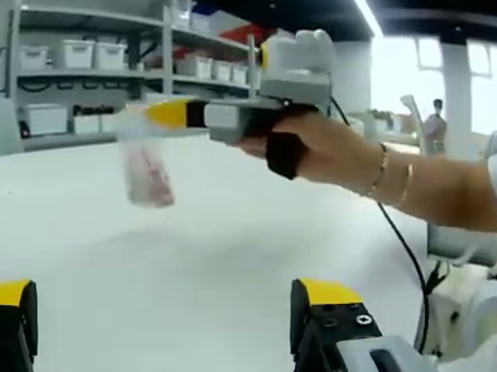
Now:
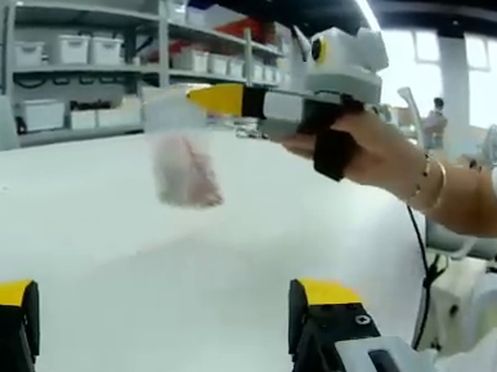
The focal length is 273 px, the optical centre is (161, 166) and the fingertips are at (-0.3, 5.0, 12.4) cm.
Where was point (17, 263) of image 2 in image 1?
[17, 264]
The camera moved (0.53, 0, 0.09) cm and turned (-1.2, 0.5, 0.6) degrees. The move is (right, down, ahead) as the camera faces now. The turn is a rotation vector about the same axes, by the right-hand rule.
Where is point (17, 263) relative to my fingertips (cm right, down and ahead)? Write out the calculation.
In image 1: (17, 264)
Lens distortion: too large to triangulate
Estimated depth ≈ 24.7 cm
Right of the camera ≈ -15.3 cm
Down from the camera ≈ 10.2 cm
Offset = (right, down, depth) − fingertips = (-15.3, 10.2, 24.7) − (-0.3, 5.0, 12.4) = (-15.0, 5.2, 12.3) cm
Between the fingers? no
